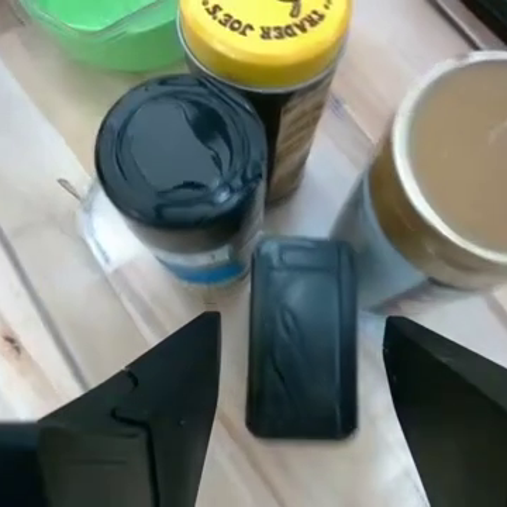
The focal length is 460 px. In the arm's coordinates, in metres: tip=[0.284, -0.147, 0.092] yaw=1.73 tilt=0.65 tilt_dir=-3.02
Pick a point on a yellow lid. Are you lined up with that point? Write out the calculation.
Yellow lid: pixel (266, 42)
Spot straight below the gripper: (298, 342)
Offset right in the picture ≈ -0.010 m
Offset up in the picture ≈ 0.076 m
Picture right, in the arm's axes = (cos(yaw), sin(yaw)) = (cos(1.73), sin(1.73)) = (-0.159, 0.987)
Picture up, in the arm's axes = (-sin(yaw), cos(yaw)) = (-0.987, -0.159)
Move = offset right * picture right + offset up * picture up = -0.010 * (-0.159, 0.987) + 0.076 * (-0.987, -0.159) = (-0.073, -0.022) m
Goal = tip + move = (0.284, -0.147) + (-0.073, -0.022) = (0.211, -0.169) m
Length of the move = sqrt((-0.073)^2 + (-0.022)^2) = 0.076 m
Lined up (within 0.02 m)? 0.076 >= 0.02, so no
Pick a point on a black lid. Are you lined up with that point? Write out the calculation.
Black lid: pixel (182, 149)
Spot straight below the gripper: (298, 342)
Offset right in the picture ≈ -0.031 m
Offset up in the picture ≈ 0.046 m
Picture right, in the arm's axes = (cos(yaw), sin(yaw)) = (cos(1.73), sin(1.73)) = (-0.159, 0.987)
Picture up, in the arm's axes = (-sin(yaw), cos(yaw)) = (-0.987, -0.159)
Move = offset right * picture right + offset up * picture up = -0.031 * (-0.159, 0.987) + 0.046 * (-0.987, -0.159) = (-0.040, -0.038) m
Goal = tip + move = (0.284, -0.147) + (-0.040, -0.038) = (0.244, -0.185) m
Length of the move = sqrt((-0.040)^2 + (-0.038)^2) = 0.055 m
Lined up (within 0.02 m)? 0.055 >= 0.02, so no
